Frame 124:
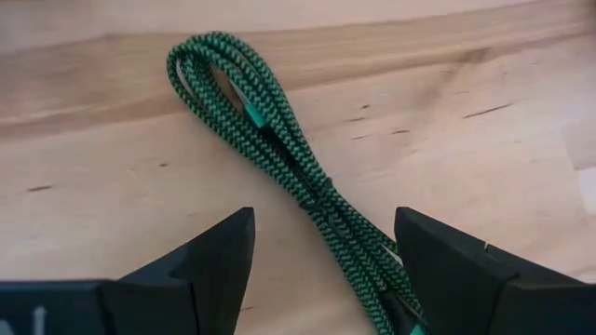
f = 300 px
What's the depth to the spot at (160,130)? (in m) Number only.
0.112
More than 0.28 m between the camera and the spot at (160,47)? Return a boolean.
False
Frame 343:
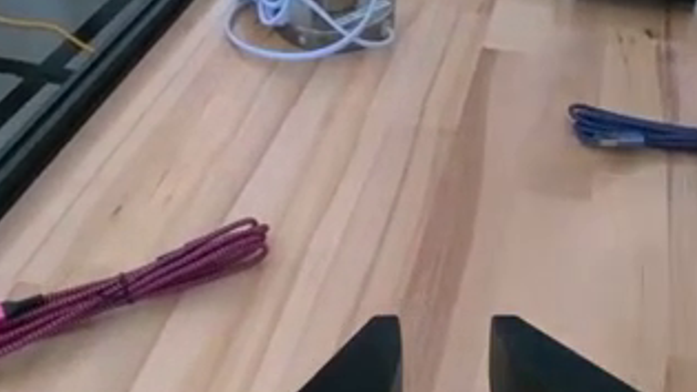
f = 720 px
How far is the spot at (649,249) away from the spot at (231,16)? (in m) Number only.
0.371
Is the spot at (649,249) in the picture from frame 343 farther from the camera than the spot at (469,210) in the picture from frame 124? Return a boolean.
True
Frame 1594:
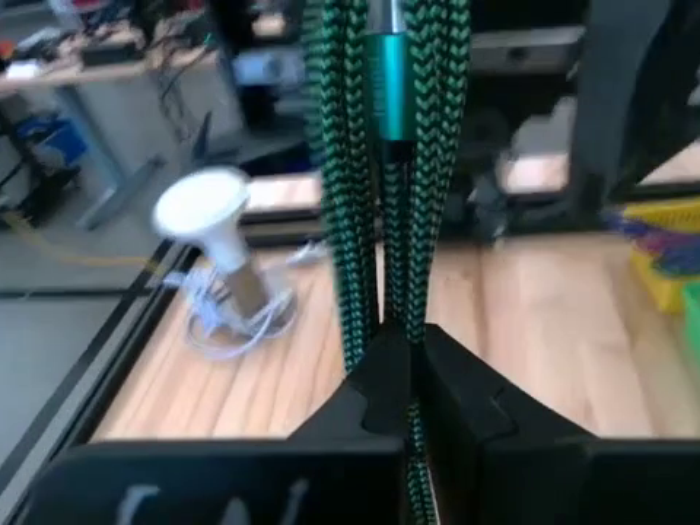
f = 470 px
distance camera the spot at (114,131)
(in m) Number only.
3.487
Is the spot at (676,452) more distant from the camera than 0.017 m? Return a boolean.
True
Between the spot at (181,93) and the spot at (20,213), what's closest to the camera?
spot at (181,93)
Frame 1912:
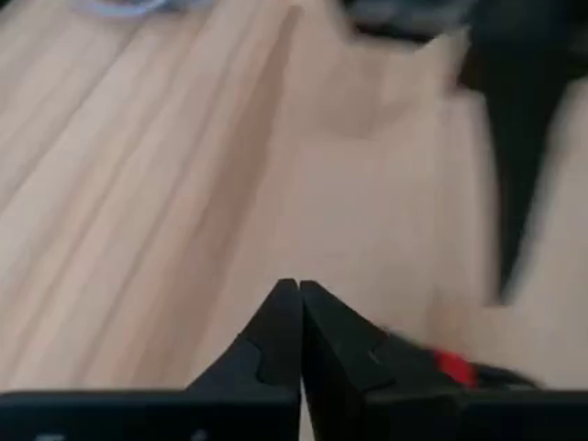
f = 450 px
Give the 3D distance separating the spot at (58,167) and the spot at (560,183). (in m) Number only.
0.328
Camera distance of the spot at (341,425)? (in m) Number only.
0.071
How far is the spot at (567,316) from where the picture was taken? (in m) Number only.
0.250
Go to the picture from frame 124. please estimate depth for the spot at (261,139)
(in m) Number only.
0.112
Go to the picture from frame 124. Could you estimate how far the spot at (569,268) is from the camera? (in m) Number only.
0.142
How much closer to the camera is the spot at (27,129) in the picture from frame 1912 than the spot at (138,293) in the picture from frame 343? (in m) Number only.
0.082
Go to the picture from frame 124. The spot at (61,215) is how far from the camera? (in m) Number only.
0.103
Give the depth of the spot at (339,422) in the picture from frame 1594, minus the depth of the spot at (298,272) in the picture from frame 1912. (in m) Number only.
-0.190
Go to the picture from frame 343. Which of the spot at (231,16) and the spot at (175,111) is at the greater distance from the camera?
spot at (231,16)
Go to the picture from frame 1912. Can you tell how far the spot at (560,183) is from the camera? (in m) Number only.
0.305
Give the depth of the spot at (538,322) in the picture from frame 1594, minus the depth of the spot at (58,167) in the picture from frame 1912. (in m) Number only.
0.191
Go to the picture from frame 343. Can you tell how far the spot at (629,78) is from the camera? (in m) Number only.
0.525
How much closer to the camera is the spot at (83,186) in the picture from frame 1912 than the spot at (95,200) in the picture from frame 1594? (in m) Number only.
2.547
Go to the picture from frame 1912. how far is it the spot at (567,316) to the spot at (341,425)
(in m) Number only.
0.227
